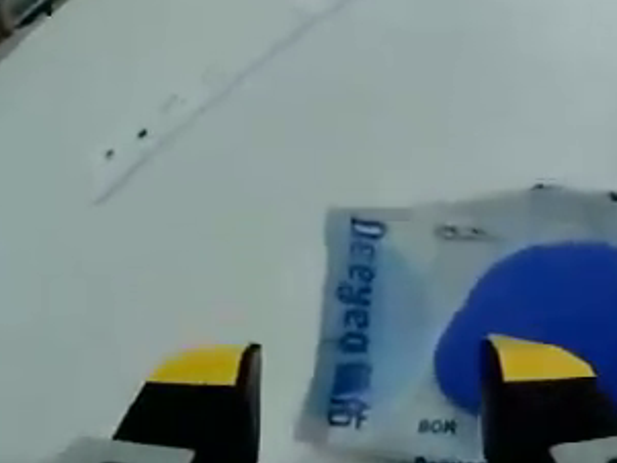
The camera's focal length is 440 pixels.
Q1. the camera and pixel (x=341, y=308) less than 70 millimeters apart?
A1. no

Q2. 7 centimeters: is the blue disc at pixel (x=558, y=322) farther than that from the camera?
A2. yes

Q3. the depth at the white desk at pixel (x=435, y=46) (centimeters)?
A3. approx. 26.3 centimeters

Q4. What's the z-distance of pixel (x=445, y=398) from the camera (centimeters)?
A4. approx. 15.8 centimeters

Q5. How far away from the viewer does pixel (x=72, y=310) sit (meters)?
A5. approx. 0.260 meters

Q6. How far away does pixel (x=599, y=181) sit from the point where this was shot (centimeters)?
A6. approx. 18.1 centimeters

